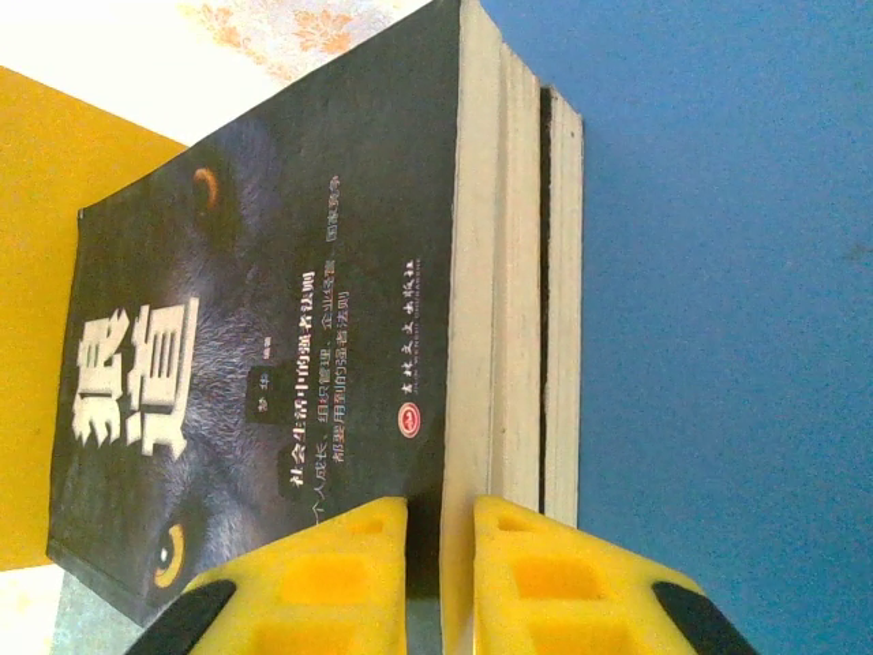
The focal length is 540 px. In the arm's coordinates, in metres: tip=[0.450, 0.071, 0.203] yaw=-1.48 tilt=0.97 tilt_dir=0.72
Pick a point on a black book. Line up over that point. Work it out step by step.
Black book: pixel (317, 307)
Going straight down, the gripper lands at: (444, 523)
Offset right in the picture: about -0.029 m
Offset up in the picture: about 0.043 m
Picture right, in the arm's axes = (cos(yaw), sin(yaw)) = (cos(-1.48), sin(-1.48)) = (0.091, -0.996)
Picture up, in the arm's axes = (-sin(yaw), cos(yaw)) = (0.996, 0.091)
Move = offset right * picture right + offset up * picture up = -0.029 * (0.091, -0.996) + 0.043 * (0.996, 0.091) = (0.040, 0.033) m
Target = tip + move = (0.450, 0.071) + (0.040, 0.033) = (0.490, 0.104) m
Length of the move = sqrt(0.040^2 + 0.033^2) = 0.052 m
Lined up already (within 0.02 m)? 0.052 >= 0.02, so no
